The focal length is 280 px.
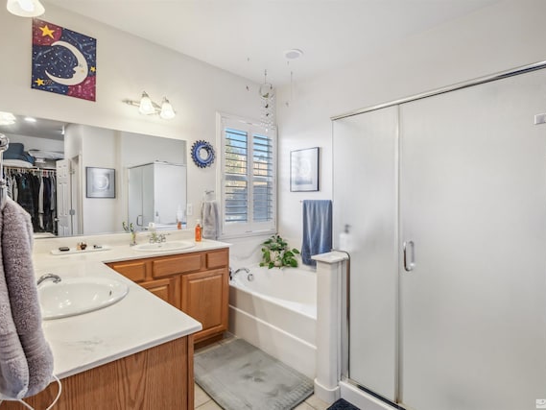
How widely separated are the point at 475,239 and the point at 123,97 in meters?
2.83

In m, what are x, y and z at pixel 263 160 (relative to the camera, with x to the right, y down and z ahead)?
(-0.13, -0.57, 3.65)

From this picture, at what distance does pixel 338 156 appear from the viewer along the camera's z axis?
6.29 ft

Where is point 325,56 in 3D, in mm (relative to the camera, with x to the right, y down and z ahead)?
(533, -1510, 2886)

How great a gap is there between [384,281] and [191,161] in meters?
2.18

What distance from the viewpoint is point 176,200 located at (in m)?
2.86

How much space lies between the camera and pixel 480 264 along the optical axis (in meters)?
1.39

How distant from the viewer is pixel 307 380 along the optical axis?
6.66 ft

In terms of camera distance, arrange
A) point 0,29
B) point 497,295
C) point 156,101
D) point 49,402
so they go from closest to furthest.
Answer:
point 49,402
point 497,295
point 0,29
point 156,101

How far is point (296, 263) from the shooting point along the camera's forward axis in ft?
11.2

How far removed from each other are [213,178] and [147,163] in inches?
28.1

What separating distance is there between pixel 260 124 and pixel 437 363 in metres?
2.97

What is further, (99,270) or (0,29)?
(0,29)

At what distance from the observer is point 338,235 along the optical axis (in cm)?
193

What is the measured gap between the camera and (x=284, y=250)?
356 cm

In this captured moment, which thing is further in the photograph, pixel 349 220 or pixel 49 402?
pixel 349 220

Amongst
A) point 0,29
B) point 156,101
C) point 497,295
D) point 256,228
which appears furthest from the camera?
point 256,228

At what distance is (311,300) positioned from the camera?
10.2ft

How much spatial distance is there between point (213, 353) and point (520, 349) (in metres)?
2.03

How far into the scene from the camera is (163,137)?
2790 millimetres

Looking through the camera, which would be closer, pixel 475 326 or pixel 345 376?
pixel 475 326

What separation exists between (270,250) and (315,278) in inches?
27.8

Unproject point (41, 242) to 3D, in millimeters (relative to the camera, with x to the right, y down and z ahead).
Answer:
(-1753, 283, 2113)
